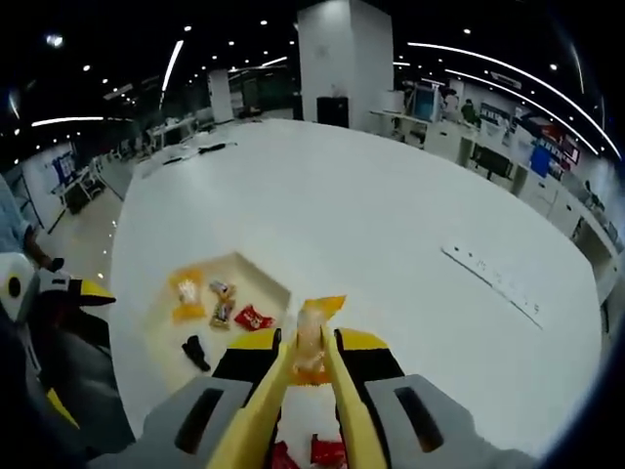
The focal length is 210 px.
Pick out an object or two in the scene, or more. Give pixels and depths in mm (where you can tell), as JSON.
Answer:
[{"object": "white table", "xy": [391, 225], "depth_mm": 385}, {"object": "orange packet", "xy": [186, 296], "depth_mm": 244}, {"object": "white tray", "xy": [269, 278], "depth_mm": 263}, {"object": "clear-and-orange snack packet", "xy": [314, 342]}]

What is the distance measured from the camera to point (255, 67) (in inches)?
156.54

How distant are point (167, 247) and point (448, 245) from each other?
0.566 m

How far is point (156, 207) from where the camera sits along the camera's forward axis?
0.499 metres

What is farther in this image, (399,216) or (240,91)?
(240,91)

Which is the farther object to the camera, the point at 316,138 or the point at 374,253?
the point at 316,138

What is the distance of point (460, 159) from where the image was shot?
1.688 metres

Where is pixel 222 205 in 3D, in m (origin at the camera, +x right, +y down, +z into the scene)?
(-0.211, -0.081, 0.468)

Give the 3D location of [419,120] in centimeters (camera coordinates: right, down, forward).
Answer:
(118.6, -126.8, 171.9)

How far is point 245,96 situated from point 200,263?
6029 mm

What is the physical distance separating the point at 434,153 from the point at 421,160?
1524 mm

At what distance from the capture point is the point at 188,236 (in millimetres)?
385

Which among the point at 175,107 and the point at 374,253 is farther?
the point at 175,107

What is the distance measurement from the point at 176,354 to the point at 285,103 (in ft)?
18.974

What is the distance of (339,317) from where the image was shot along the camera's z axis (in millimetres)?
249

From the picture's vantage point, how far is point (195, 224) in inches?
16.42

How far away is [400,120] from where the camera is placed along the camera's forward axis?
2871 mm

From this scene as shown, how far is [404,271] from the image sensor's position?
298 mm
